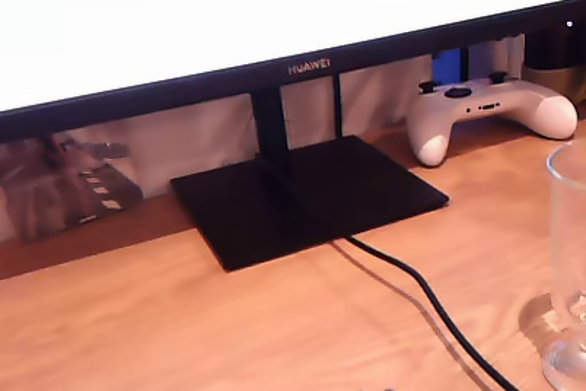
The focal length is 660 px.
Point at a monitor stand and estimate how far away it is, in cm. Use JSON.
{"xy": [349, 187], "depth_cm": 52.7}
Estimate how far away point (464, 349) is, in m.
0.339
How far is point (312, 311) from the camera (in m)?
0.387
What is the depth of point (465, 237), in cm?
45.3
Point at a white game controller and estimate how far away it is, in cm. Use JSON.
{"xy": [547, 113], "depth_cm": 58.3}
